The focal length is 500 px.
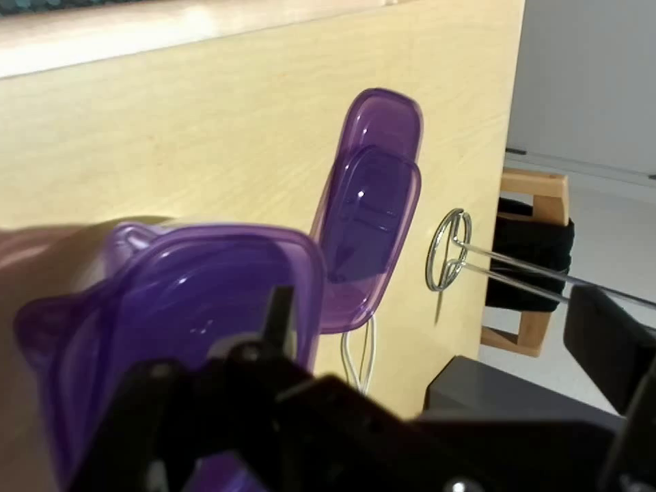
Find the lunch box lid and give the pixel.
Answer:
(195,294)

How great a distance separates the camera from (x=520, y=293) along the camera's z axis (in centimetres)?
106.4

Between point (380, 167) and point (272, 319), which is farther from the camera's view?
point (380, 167)

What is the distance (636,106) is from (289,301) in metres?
2.31

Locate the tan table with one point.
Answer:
(202, 150)

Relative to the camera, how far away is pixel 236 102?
38.4cm

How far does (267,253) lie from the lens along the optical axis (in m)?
0.30

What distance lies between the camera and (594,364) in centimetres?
14.1

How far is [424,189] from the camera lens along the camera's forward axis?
674 mm

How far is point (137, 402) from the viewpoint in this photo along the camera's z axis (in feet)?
0.32

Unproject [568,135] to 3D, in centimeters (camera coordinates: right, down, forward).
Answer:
(104.8, -48.2, 217.8)

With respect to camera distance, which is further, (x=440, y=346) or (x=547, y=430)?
(x=440, y=346)

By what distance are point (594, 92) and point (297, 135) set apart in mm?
2032

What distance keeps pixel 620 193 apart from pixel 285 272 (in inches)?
89.26

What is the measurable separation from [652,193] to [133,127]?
2.32 metres

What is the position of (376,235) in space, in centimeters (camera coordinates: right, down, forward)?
(5.5, -1.2, 56.9)

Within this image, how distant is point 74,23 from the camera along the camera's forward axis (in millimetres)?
286

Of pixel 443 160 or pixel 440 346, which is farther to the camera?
pixel 440 346

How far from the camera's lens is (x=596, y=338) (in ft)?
0.46
